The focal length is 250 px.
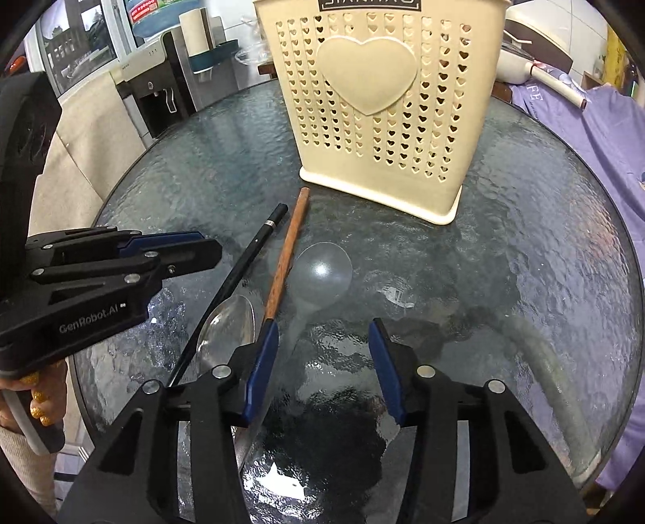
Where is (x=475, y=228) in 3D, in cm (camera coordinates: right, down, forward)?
(11.7, -2.4, 16.1)

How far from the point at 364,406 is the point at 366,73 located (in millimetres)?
174

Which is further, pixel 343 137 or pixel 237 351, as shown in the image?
pixel 343 137

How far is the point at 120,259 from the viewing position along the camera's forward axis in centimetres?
8.2

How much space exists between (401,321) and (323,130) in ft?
0.45

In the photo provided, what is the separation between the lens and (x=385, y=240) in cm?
16.5

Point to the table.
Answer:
(544, 262)

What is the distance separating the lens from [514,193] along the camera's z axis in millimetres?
179

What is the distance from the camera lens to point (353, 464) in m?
0.09

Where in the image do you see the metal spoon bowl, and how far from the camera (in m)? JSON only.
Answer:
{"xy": [229, 327], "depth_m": 0.124}

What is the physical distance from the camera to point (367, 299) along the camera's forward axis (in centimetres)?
14.2

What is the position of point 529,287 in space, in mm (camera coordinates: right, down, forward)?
(146, 19, 129)

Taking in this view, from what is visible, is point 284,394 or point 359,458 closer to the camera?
point 359,458

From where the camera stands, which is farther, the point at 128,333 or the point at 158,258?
the point at 128,333

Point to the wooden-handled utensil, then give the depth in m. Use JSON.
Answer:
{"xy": [287, 253], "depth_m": 0.160}

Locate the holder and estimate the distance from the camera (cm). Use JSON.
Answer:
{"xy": [386, 100], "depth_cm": 11.4}

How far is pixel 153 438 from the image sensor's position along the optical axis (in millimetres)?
42

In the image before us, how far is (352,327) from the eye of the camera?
134 millimetres

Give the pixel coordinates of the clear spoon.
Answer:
[324,274]

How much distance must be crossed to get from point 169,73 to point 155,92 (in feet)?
0.51

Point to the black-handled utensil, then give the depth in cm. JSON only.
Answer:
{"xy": [246, 258], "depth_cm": 16.3}

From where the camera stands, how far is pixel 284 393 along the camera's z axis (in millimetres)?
117

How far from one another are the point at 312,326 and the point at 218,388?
0.248 ft
